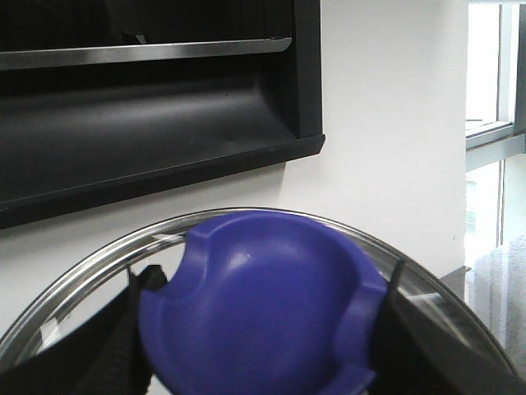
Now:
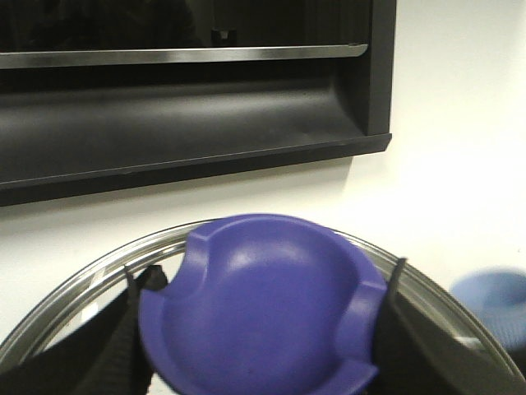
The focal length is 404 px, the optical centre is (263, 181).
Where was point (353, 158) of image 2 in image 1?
[286, 163]
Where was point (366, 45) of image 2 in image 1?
[289, 39]
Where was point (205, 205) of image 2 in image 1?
[119, 231]
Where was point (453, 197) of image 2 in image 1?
[389, 193]
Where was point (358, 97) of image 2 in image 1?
[286, 97]
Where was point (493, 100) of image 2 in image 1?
[421, 93]
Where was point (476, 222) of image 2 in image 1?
[412, 217]
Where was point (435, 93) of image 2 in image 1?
[364, 88]
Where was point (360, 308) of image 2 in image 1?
moved
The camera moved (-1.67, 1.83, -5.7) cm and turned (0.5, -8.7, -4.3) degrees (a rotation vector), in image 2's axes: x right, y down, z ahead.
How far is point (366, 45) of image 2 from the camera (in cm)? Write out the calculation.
Same point in image 1: (289, 39)
Lens distortion: small
Without the rotation = (289, 39) rotated by (-0.5, 8.7, 4.3) degrees = (362, 44)
Shift in x = 362 - 366 = -4 px, too small to triangulate
Depth by eye: about 47.0 cm
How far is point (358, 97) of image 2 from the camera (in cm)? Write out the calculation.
Same point in image 1: (286, 97)
Lens distortion: small
Without the rotation = (286, 97) rotated by (-0.5, 8.7, 4.3) degrees = (355, 103)
Shift in y = 103 - 97 = 6 px, too small to triangulate
Depth by eye: about 49.8 cm
